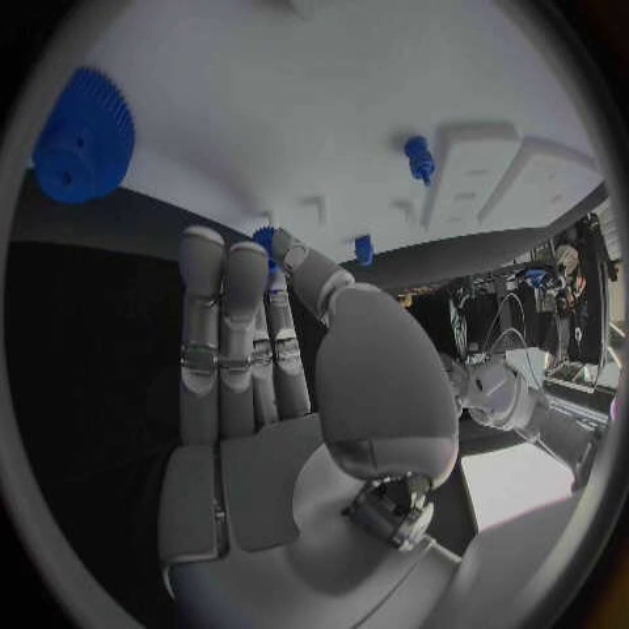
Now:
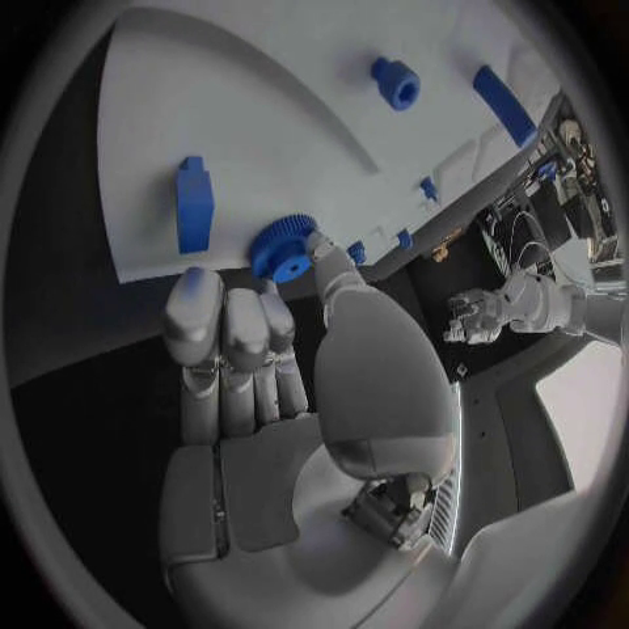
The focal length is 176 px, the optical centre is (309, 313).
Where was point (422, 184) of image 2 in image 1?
[411, 145]
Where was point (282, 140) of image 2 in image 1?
out of view
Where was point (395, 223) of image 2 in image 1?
[351, 211]
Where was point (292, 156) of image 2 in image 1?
out of view
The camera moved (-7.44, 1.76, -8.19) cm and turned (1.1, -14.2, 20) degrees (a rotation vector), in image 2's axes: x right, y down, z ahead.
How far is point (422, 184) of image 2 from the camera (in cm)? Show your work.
Match in image 1: (411, 145)
Lens distortion: too large to triangulate
Estimated depth ≈ 14.2 cm
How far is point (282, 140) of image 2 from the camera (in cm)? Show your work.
Match in image 1: out of view, so can't triangulate
Estimated depth ≈ 6.5 cm
